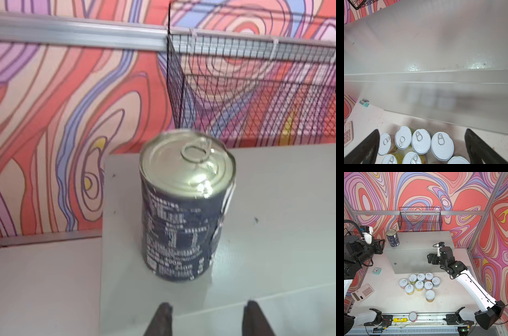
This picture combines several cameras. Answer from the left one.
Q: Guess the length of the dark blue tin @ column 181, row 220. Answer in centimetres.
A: 12.5 centimetres, roughly.
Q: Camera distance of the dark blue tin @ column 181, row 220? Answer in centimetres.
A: The depth is 19.7 centimetres.
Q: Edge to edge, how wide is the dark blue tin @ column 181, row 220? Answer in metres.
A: I'd estimate 0.066 metres.
